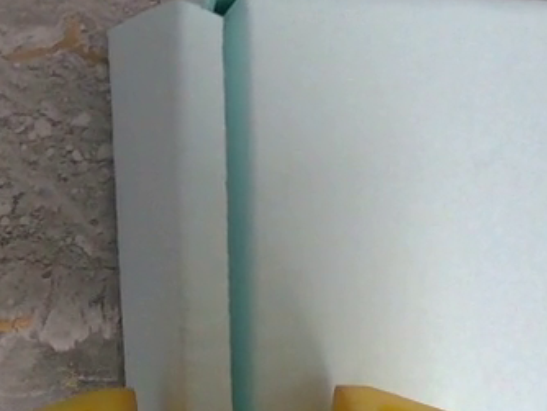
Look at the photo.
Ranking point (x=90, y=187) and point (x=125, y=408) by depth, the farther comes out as point (x=90, y=187).
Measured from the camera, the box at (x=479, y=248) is 4.2 inches away.
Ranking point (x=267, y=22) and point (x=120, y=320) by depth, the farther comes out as point (x=120, y=320).
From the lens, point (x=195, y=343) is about 3.2 inches away.
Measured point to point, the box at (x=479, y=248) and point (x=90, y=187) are 2.6 inches apart.
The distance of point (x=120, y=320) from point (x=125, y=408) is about 1.5 inches.
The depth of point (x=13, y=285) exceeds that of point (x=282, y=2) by 1.0 inches.
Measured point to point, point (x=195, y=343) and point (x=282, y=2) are 1.8 inches apart.
